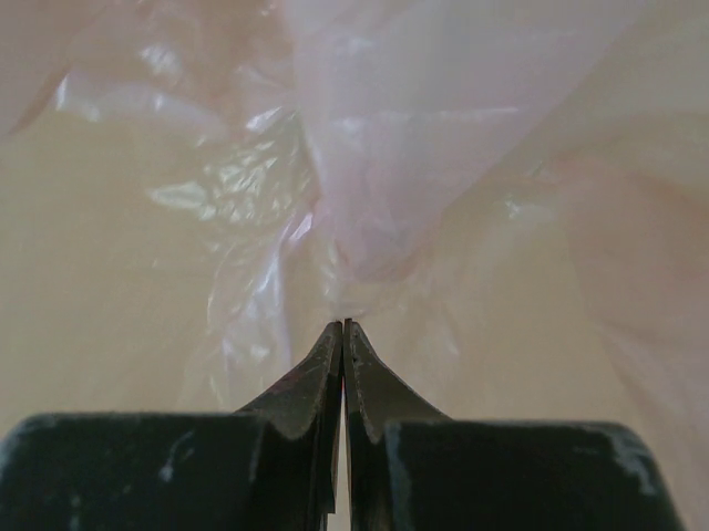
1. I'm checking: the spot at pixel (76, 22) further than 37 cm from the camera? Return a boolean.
False
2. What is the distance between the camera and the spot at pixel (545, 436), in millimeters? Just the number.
33
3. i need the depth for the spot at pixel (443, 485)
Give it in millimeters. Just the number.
30
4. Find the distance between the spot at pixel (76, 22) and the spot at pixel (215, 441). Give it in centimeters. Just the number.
28.0
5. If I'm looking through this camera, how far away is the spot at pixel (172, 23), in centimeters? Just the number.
22.5
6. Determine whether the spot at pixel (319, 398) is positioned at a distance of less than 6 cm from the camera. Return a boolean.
False
